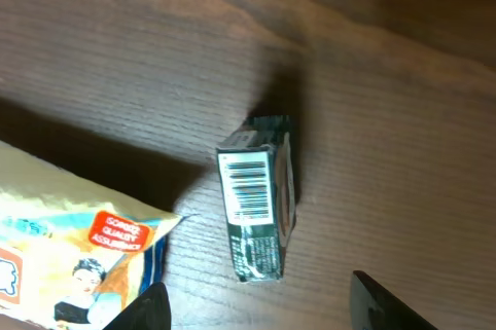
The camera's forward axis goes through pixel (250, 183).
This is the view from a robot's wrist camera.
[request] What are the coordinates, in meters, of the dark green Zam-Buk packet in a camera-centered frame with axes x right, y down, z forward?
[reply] [0.002, -0.008, 0.121]
